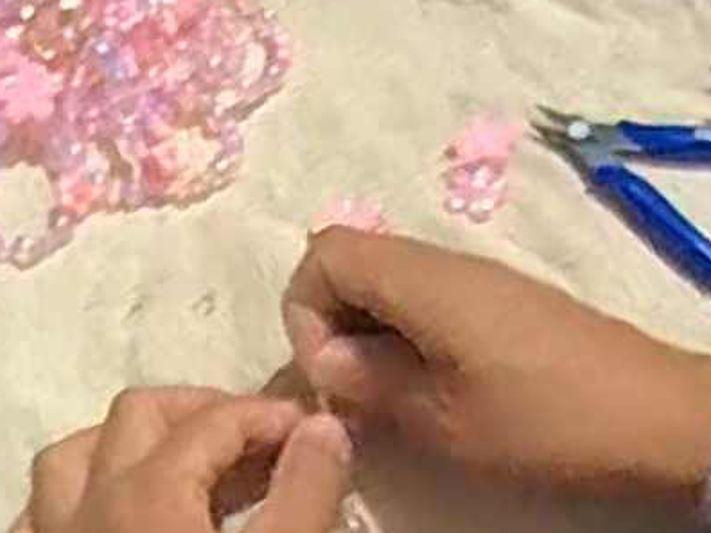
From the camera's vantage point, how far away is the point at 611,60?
0.527 m

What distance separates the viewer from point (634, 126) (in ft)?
1.664

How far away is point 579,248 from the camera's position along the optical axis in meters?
0.488

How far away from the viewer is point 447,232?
495mm

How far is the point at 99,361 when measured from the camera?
0.482 m

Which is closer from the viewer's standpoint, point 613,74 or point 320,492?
point 320,492

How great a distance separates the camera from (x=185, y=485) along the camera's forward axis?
39.8cm

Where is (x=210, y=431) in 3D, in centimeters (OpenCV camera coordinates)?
(-4.3, 5.0, 41.5)

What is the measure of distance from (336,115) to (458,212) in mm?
64

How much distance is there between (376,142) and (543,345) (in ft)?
0.493

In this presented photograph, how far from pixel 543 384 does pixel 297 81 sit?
197 mm

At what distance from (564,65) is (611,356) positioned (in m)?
0.170

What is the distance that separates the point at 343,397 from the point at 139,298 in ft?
0.341

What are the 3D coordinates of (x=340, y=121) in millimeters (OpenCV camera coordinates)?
(-6, -57, 522)

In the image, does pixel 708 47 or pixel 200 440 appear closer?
pixel 200 440

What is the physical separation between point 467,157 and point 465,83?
3.5 cm

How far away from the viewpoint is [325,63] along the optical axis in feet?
1.750

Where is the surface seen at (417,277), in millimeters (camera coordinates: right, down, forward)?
(19, 3, 408)

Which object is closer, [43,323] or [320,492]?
[320,492]

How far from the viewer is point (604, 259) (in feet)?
1.590

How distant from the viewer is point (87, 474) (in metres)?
0.422
